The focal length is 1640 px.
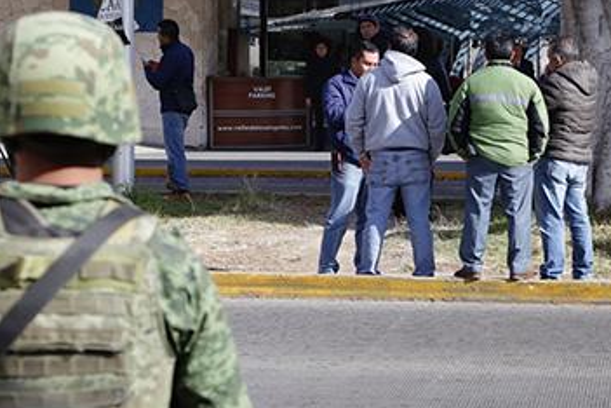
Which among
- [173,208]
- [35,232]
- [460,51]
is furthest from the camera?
[460,51]

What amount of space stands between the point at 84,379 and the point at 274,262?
10.4 m

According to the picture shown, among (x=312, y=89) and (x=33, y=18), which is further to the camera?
(x=312, y=89)

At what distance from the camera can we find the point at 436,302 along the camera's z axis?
11.3 m

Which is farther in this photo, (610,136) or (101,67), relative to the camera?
(610,136)

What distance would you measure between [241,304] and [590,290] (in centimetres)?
242

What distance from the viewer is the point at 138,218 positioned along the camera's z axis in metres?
2.78

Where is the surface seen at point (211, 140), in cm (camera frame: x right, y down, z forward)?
(-148, -100, 2589)

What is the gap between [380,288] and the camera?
37.7ft

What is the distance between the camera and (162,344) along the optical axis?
2.81 metres

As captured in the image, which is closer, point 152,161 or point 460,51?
point 152,161

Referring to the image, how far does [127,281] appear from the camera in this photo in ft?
8.91

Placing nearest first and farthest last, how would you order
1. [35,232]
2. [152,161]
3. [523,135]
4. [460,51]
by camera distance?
1. [35,232]
2. [523,135]
3. [152,161]
4. [460,51]

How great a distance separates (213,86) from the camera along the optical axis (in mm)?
25779

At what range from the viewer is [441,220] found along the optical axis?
1520cm

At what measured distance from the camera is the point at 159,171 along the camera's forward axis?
20075 millimetres

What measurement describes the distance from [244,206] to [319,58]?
8.38 meters

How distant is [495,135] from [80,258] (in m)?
8.53

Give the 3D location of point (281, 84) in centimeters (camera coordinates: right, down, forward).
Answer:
(-39, -191, 2614)

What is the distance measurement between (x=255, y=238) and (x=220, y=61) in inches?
486

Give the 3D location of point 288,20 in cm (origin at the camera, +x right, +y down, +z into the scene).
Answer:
(-30, -312, 2772)

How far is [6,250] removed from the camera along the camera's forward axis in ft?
8.84

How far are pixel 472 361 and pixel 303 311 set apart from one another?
6.94 ft
